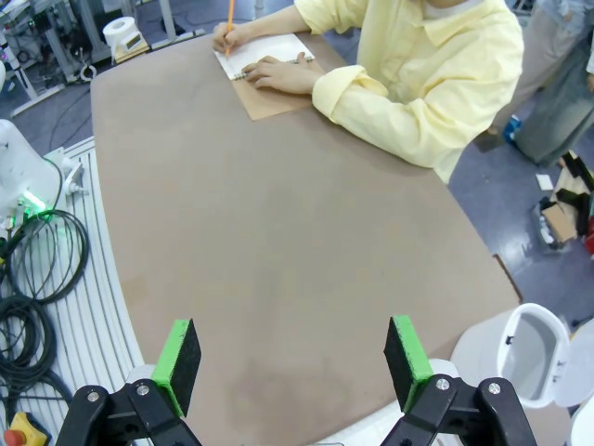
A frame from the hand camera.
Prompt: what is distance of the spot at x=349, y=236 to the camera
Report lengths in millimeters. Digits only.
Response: 537

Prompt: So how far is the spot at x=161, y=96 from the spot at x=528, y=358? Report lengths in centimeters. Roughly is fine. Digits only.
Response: 85

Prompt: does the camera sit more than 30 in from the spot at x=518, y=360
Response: no

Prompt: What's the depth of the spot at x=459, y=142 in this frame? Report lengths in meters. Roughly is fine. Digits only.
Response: 0.54

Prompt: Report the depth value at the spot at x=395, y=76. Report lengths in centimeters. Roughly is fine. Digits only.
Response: 72

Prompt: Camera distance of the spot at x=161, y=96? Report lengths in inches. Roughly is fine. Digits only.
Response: 26

